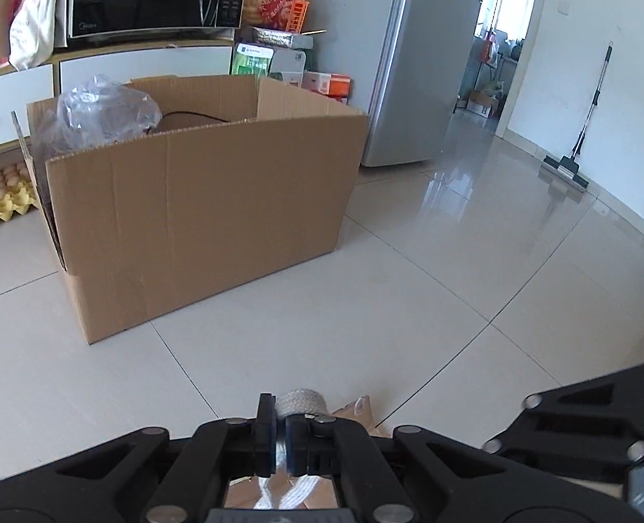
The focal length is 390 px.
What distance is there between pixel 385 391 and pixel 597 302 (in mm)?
919

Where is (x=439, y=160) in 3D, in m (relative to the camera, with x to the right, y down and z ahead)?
(0.546, -0.477, 1.698)

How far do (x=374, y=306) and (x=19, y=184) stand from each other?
38.66 inches

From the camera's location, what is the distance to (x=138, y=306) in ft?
1.842

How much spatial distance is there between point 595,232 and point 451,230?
44.04 inches

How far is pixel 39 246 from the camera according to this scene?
692mm

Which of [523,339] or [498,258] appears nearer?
[523,339]

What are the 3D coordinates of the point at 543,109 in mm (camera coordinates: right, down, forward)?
(1710, -1202, 2448)

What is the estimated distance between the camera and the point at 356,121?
663mm

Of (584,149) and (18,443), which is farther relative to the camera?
(584,149)

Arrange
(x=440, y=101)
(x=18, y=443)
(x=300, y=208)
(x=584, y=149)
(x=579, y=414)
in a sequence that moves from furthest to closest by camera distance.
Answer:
1. (x=584, y=149)
2. (x=440, y=101)
3. (x=300, y=208)
4. (x=18, y=443)
5. (x=579, y=414)

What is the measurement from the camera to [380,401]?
0.570 meters

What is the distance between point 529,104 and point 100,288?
3.107 meters

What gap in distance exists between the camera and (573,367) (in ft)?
2.425

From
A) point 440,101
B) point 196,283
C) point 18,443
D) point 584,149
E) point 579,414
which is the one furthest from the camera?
point 584,149

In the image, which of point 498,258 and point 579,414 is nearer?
point 579,414

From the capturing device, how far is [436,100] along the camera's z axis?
135.7cm

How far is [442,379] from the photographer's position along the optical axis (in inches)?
24.98

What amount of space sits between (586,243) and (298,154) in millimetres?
1462

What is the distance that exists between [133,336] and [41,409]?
19.7 centimetres

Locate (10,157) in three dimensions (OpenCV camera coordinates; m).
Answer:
(-0.934, -0.360, 0.874)

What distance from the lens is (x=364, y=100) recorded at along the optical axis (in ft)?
3.898

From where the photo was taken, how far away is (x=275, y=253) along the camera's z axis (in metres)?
0.731
